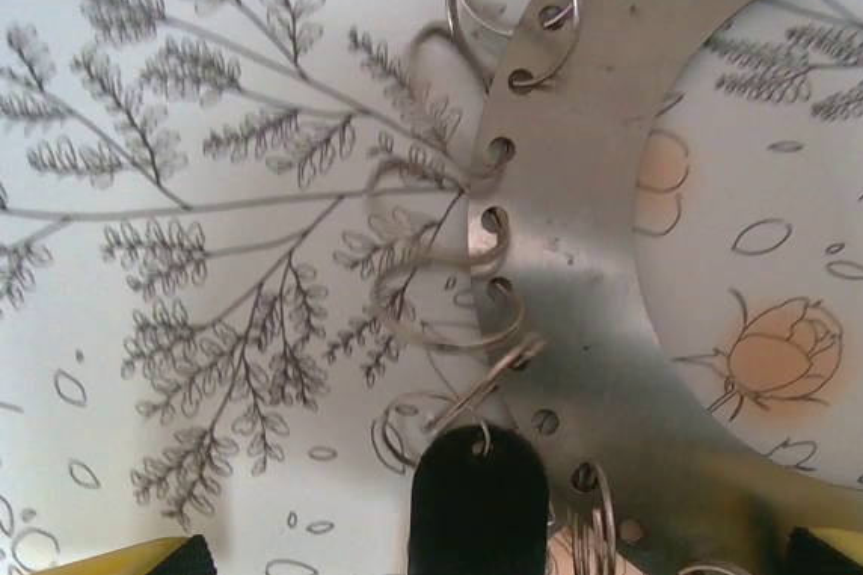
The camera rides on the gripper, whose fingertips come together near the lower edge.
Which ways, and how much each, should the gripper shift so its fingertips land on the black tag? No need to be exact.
3 mm left / 1 mm down / 0 mm forward
